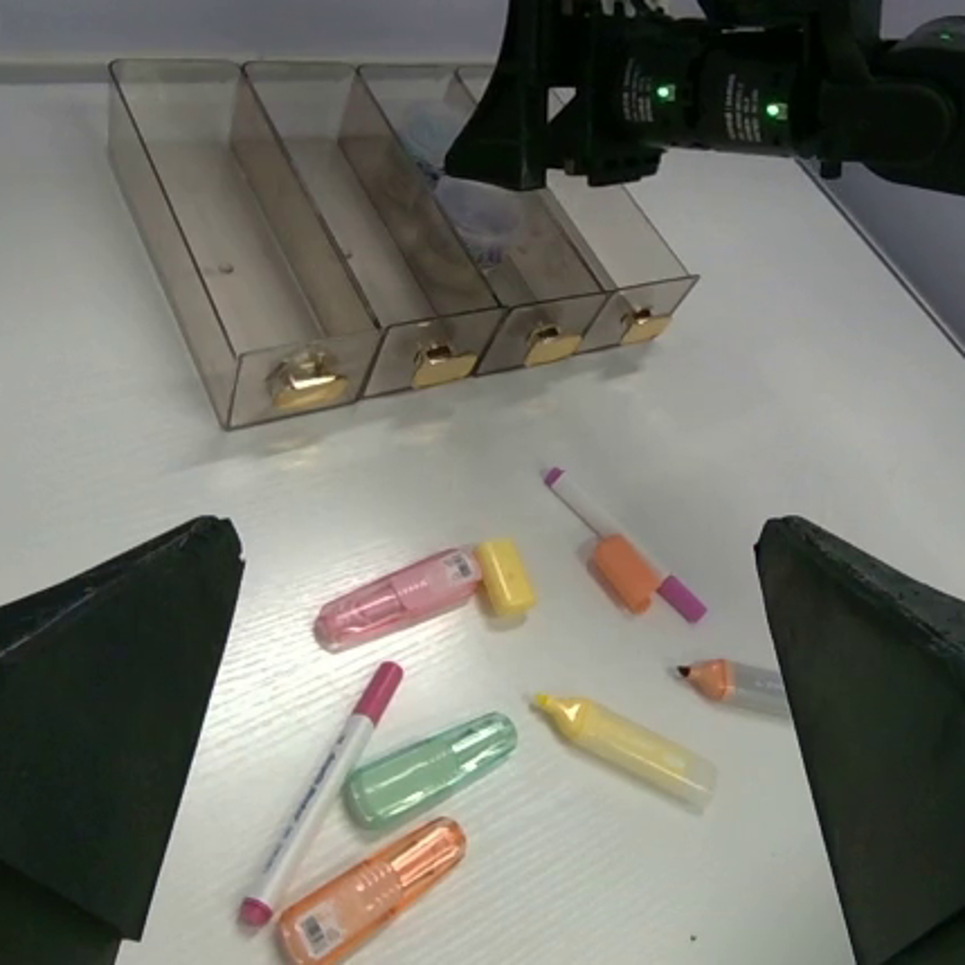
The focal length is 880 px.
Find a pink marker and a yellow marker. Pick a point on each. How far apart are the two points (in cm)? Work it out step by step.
Pink marker: pixel (437, 583), depth ≈ 44.5 cm
Yellow marker: pixel (671, 768), depth ≈ 43.8 cm
Offset in the image plane ≈ 14.9 cm
Depth offset = 44.5 - 43.8 = 0.7 cm
Straight-line distance = √(offset in the image plane² + depth offset²) = √(14.9² + 0.7²) = 14.9 cm
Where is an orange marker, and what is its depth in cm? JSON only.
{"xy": [727, 682], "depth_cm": 48.0}
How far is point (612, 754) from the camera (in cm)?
43.3
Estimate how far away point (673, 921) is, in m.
0.407
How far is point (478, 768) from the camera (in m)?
0.406
